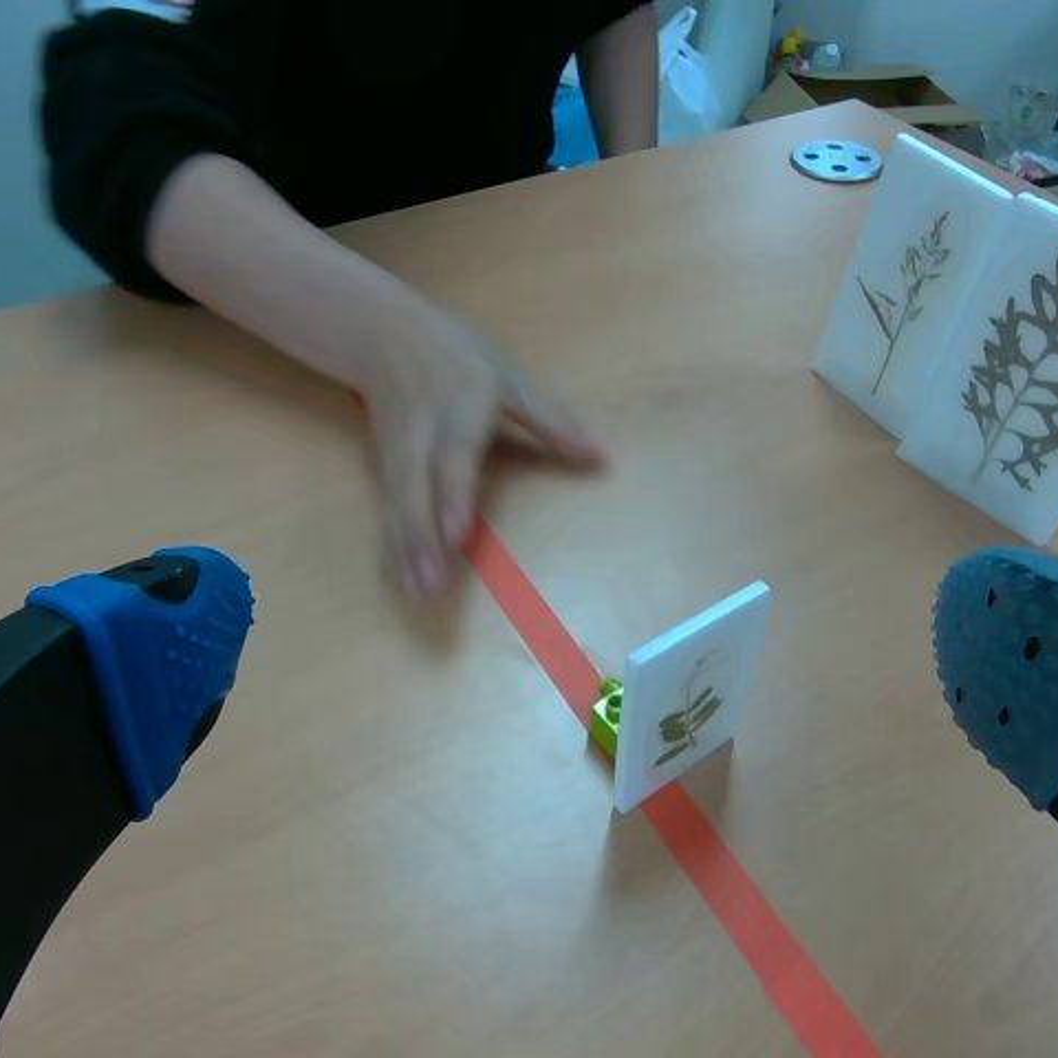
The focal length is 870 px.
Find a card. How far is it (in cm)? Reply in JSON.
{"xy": [937, 219], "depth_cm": 41.9}
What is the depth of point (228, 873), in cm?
32.1
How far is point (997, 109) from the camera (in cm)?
216.8
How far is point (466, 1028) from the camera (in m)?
0.288
